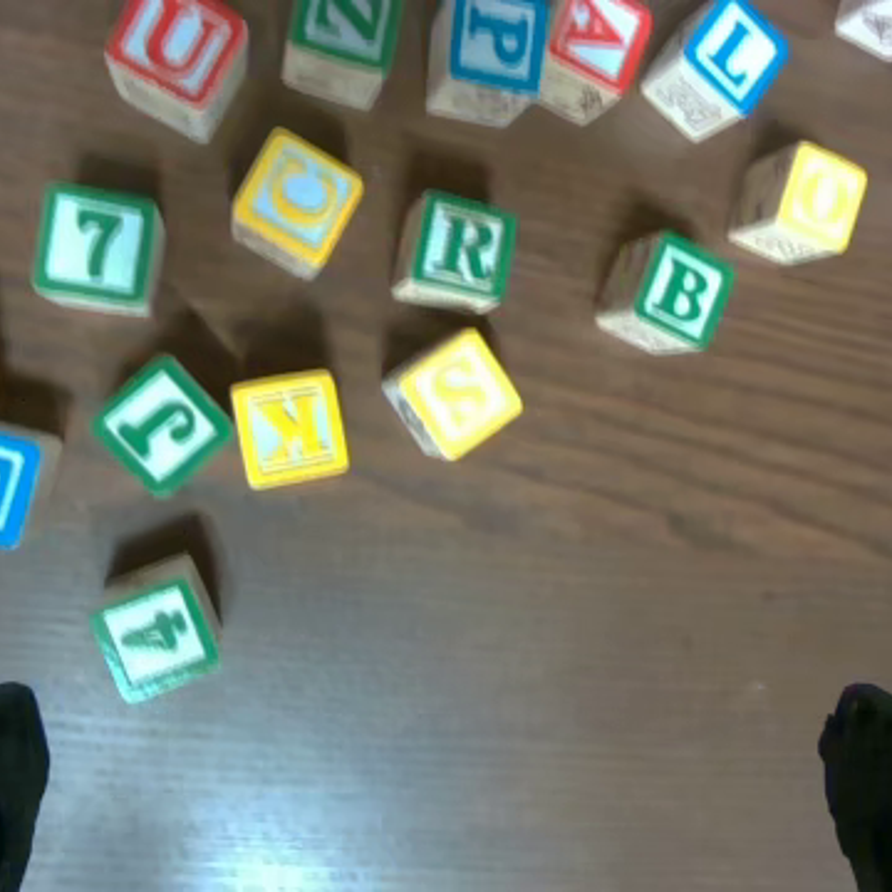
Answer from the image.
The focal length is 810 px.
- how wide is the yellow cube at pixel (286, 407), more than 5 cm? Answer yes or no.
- No
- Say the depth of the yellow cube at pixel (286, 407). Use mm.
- Approximately 237 mm
